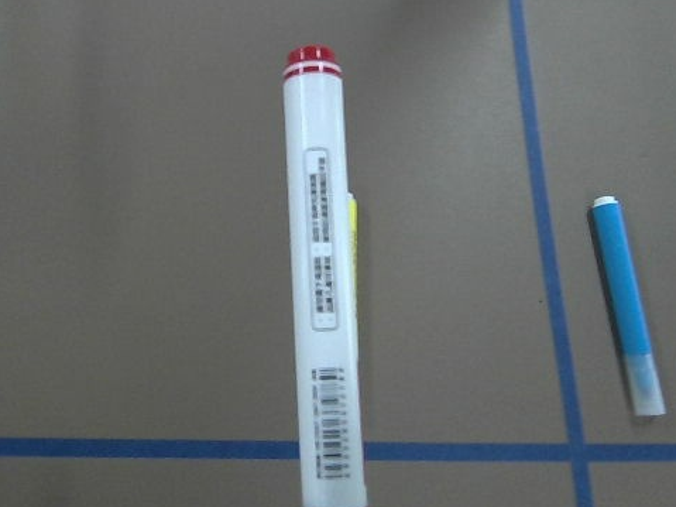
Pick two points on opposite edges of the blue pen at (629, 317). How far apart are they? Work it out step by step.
Real size ≈ 13.6 cm
Endpoints: (604, 197), (651, 415)
Size in the image = sqrt((651 - 604)^2 + (415 - 197)^2) = 223 px
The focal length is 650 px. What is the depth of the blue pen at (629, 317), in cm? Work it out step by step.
Distance = focal length * real size / size in the image = 650 * 13.6 / 223 = 39.6 cm
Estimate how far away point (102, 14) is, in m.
0.463
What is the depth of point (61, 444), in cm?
38.3
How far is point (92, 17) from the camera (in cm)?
46.2
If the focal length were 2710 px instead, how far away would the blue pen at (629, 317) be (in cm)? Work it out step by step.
Distance = focal length * real size / size in the image = 2710 * 13.6 / 223 = 165.3 cm
